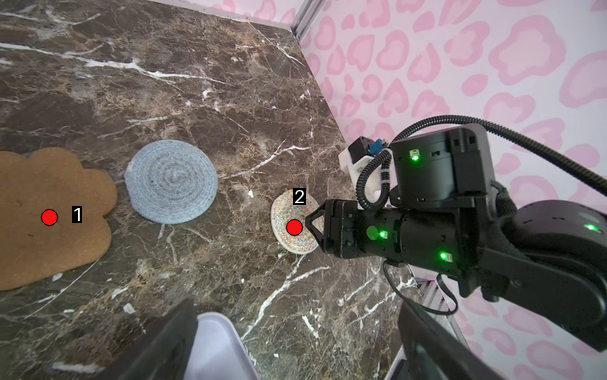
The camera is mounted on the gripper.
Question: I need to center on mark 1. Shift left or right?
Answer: Left

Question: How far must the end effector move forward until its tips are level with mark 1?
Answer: Approx. 11.3 centimetres

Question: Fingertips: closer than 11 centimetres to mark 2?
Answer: No

